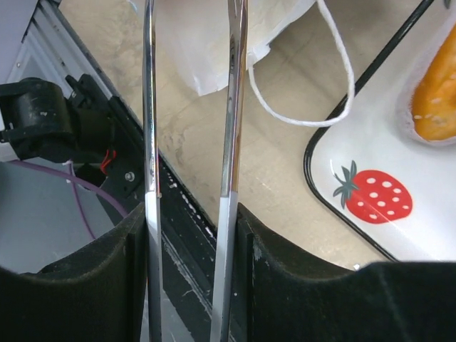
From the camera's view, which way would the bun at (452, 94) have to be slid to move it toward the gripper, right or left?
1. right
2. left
2. left
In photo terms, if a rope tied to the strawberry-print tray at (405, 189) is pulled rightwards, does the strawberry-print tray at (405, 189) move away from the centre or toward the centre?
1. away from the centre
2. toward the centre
1. away from the centre
